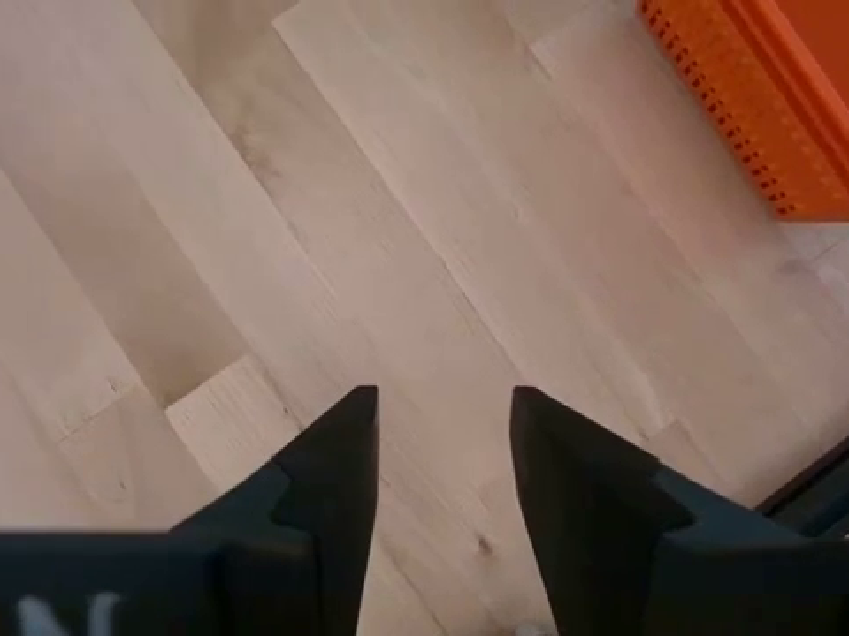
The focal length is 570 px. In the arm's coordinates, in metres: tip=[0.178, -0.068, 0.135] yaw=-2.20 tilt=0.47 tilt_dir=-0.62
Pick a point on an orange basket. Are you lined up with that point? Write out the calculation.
Orange basket: at (819, 89)
Where the gripper would land: (418, 397)
Offset right in the picture ≈ 0.138 m
Offset up in the picture ≈ 0.109 m
Picture right, in the arm's axes = (cos(yaw), sin(yaw)) = (cos(-2.20), sin(-2.20)) = (-0.589, -0.808)
Picture up, in the arm's axes = (-sin(yaw), cos(yaw)) = (0.808, -0.589)
Move = offset right × picture right + offset up × picture up = 0.138 × (-0.589, -0.808) + 0.109 × (0.808, -0.589) = (0.007, -0.176) m
Target = tip + move = (0.178, -0.068) + (0.007, -0.176) = (0.185, -0.244) m
Length of the move = √(0.007² + (-0.176)²) = 0.176 m
Lined up (within 0.02 m)? 0.176 ≥ 0.02, so no
